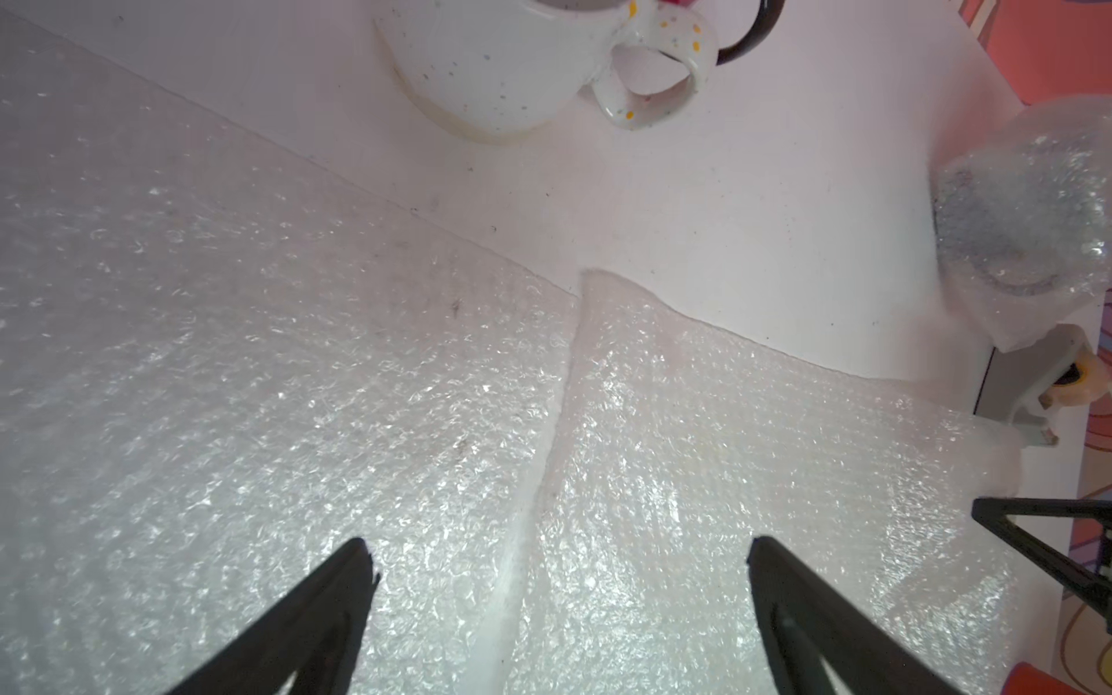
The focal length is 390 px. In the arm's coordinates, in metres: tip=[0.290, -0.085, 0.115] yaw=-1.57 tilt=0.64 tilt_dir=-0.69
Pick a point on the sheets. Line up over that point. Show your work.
Sheets: pixel (557, 545)
Where the gripper would land: (468, 458)
Offset right in the picture ~ 0.046 m
Offset up in the picture ~ -0.048 m
Picture right, in the arm's axes = (cos(yaw), sin(yaw)) = (cos(-1.57), sin(-1.57)) = (0.001, -1.000)
Picture up, in the arm's axes = (-sin(yaw), cos(yaw)) = (1.000, 0.001)
Move = offset right * picture right + offset up * picture up = 0.046 * (0.001, -1.000) + (-0.048) * (1.000, 0.001) = (-0.048, -0.046) m
Goal = tip + move = (0.290, -0.085) + (-0.048, -0.046) = (0.242, -0.131) m
Distance to move = sqrt((-0.048)**2 + (-0.046)**2) = 0.066 m
Lined up before moving (within 0.02 m)? 0.066 >= 0.02, so no
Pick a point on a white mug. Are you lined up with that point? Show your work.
White mug: pixel (506, 66)
Where the gripper would land: (468, 458)
Offset right in the picture ~ -0.004 m
Offset up in the picture ~ 0.131 m
Picture right, in the arm's axes = (cos(yaw), sin(yaw)) = (cos(-1.57), sin(-1.57)) = (0.001, -1.000)
Picture up, in the arm's axes = (-sin(yaw), cos(yaw)) = (1.000, 0.001)
Move = offset right * picture right + offset up * picture up = -0.004 * (0.001, -1.000) + 0.131 * (1.000, 0.001) = (0.131, 0.004) m
Goal = tip + move = (0.290, -0.085) + (0.131, 0.004) = (0.421, -0.081) m
Distance to move = sqrt(0.131**2 + 0.004**2) = 0.131 m
Lined up (within 0.02 m)? 0.131 >= 0.02, so no
